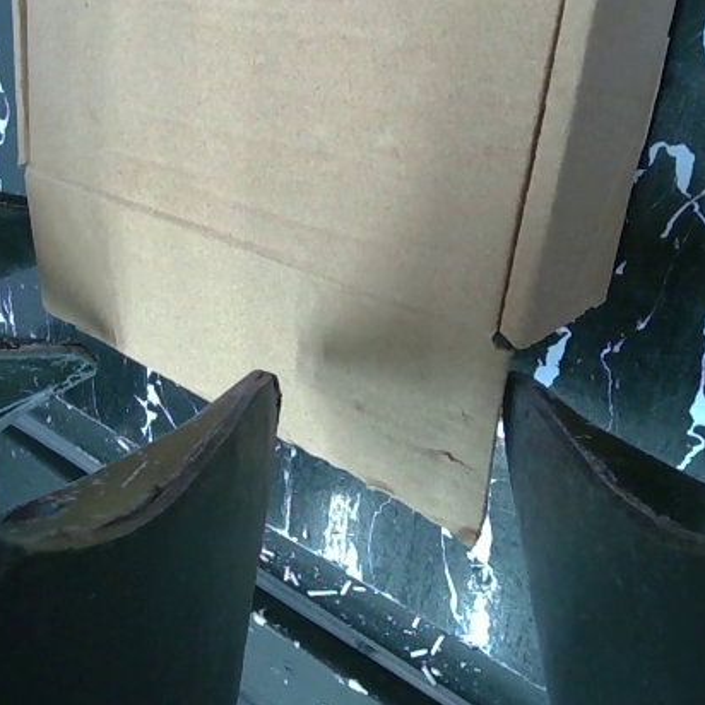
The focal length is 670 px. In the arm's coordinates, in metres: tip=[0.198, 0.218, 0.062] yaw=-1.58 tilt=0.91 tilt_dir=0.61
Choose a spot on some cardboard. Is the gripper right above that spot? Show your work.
Cardboard: at (337, 122)
Where the gripper would land: (392, 392)
Offset right in the image ≈ -0.007 m
Offset up in the image ≈ 0.058 m
Image right, in the arm's axes = (cos(yaw), sin(yaw)) = (cos(-1.58), sin(-1.58)) = (-0.009, -1.000)
Image up, in the arm's axes = (-sin(yaw), cos(yaw)) = (1.000, -0.009)
Move = offset right * image right + offset up * image up = -0.007 * (-0.009, -1.000) + 0.058 * (1.000, -0.009) = (0.058, 0.006) m
Target = tip + move = (0.198, 0.218) + (0.058, 0.006) = (0.256, 0.224) m
Distance to move = sqrt(0.058^2 + 0.006^2) = 0.058 m
Lined up (within 0.02 m)? 0.058 >= 0.02, so no
